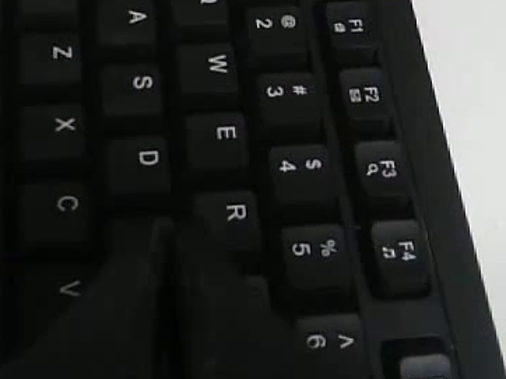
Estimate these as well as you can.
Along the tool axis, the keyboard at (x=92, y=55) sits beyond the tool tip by 6.2 cm.
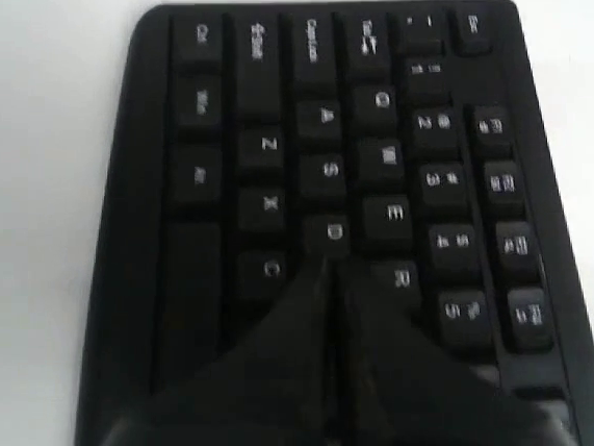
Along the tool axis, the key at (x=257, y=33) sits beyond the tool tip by 7.9 cm.
